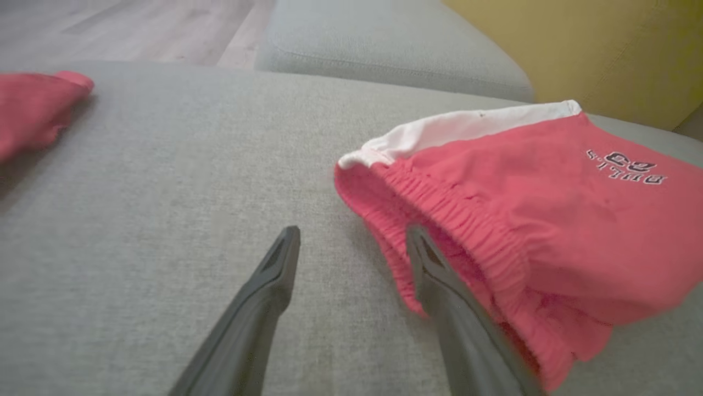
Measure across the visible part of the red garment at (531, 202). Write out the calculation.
Physical size ≈ 15.2 cm
Edges: (469, 111), (614, 324)
Size in pixels = √((614 − 469)² + (324 − 111)²) = 258 px
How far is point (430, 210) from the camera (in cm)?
10.9
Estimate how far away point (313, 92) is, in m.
0.262
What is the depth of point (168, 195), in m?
0.149
